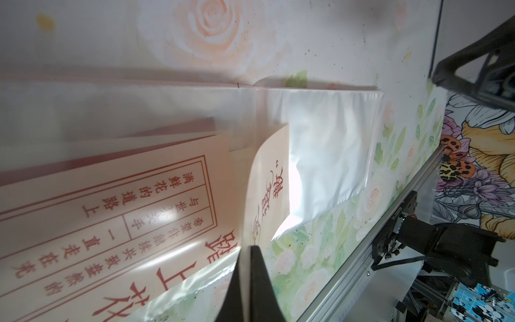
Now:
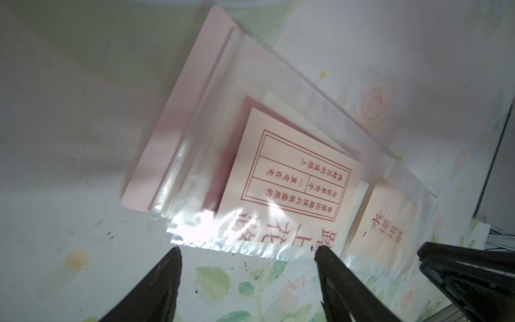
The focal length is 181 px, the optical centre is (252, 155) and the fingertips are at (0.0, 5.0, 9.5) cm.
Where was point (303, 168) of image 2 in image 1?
[98, 217]
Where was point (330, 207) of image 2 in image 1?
[198, 219]
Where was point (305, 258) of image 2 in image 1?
[208, 276]
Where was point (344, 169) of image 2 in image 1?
[189, 163]
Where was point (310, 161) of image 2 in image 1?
[104, 199]
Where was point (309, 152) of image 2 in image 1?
[94, 189]
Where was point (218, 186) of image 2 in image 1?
out of view
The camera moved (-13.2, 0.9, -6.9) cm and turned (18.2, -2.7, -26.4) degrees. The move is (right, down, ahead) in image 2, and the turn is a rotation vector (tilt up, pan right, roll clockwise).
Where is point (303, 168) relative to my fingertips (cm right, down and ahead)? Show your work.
Match in image 1: (98, 217)
Lens distortion: small
With the camera's turn undone = (98, 217) rotated by (-18.2, 2.7, 26.4) degrees = (73, 200)
Parallax in x = 73 - 303 = -230 px
Pixels from centre = 73 - 252 = -179 px
Depth = (focal length * move right - pixels from centre * move ahead) / parallax = (181 * (-13.2) - (-179) * (-6.9)) / (-230) = (-2389.2 - 1235.1) / (-230) = -3624.3 / (-230) = 15.8 cm
Right of the camera = (x - centre x) * depth / focal length = (303 - 252) * 15.8 / 181 = 4.5 cm
Down from the camera = (y - centre y) * depth / focal length = (168 - 155) * 15.8 / 181 = 1.1 cm
Offset = (right, down, depth) - fingertips = (4.5, 1.1, 15.8) - (0.0, 5.0, 9.5) = (4.5, -3.9, 6.3) cm
Is that point where the fingertips would close? no
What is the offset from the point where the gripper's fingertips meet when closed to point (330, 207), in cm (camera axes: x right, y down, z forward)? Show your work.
Match in image 1: (198, 219)
Lens distortion: small
With the camera's turn undone = (198, 219) rotated by (-18.2, 2.7, 26.4) degrees = (159, 254)
Parallax in x = 159 - 330 = -171 px
Pixels from centre = 159 - 252 = -93 px
Depth = (focal length * move right - pixels from centre * move ahead) / parallax = (181 * (-13.2) - (-93) * (-6.9)) / (-171) = (-2389.2 - 641.7) / (-171) = -3030.9 / (-171) = 17.7 cm
Right of the camera: about 7.7 cm
Down from the camera: about 4.8 cm
Offset = (right, down, depth) - fingertips = (7.7, 4.8, 17.7) - (0.0, 5.0, 9.5) = (7.7, -0.2, 8.2) cm
Is that point where the fingertips would close? no
